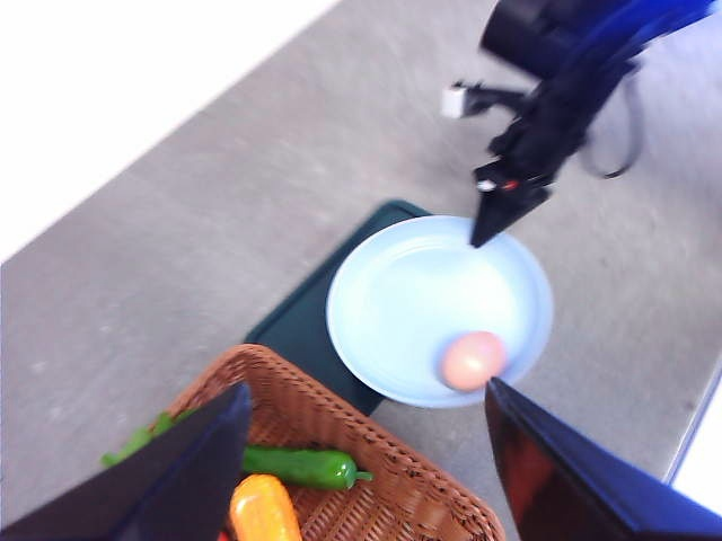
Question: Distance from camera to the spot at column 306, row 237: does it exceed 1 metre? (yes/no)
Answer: No.

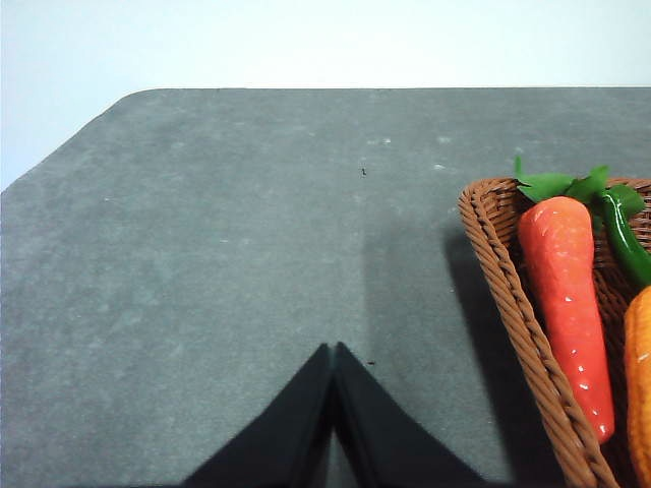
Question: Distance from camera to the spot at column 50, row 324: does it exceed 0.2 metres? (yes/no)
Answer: Yes.

